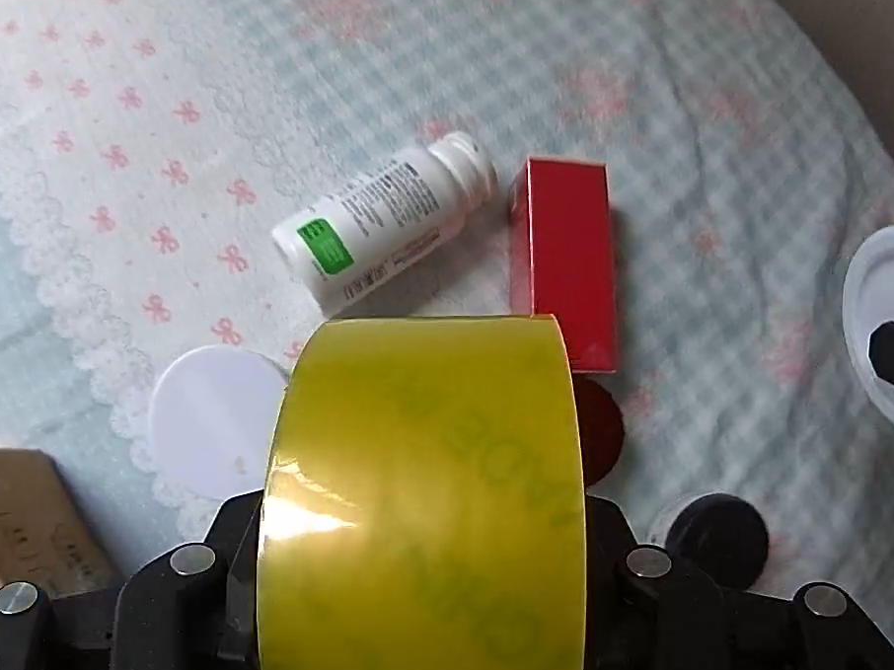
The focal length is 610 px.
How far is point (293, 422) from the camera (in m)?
0.085
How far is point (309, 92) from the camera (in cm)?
32.5
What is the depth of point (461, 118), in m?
0.326
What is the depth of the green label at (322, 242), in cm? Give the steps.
Actual span ~ 2.6 cm
Endpoints: (309, 221), (342, 271)
Apparent span = sqrt((342 - 309)**2 + (271 - 221)**2) = 60 px
Distance = focal length * actual span / apparent span = 610 * 2.6 / 60 = 26.4 cm
